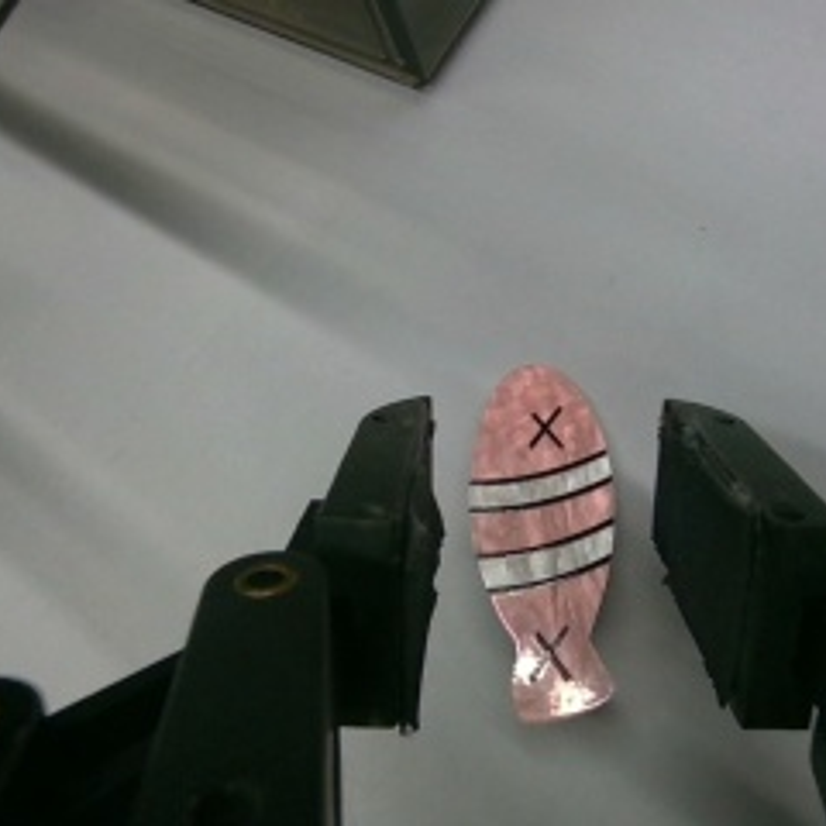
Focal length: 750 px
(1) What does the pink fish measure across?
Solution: Around 2.0 cm.
